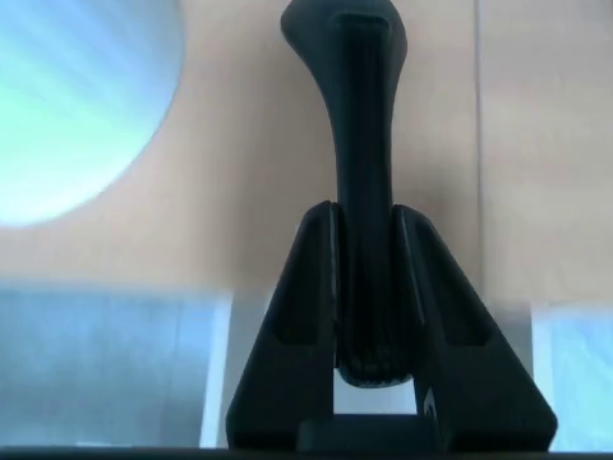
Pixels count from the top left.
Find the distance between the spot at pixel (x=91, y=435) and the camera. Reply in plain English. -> Approximately 41.1 in.
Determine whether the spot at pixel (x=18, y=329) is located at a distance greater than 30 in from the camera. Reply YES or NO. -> YES
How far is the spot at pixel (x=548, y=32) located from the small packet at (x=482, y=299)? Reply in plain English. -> I don't see the small packet anywhere in the frame.
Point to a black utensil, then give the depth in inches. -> (x=355, y=115), 5.1 in
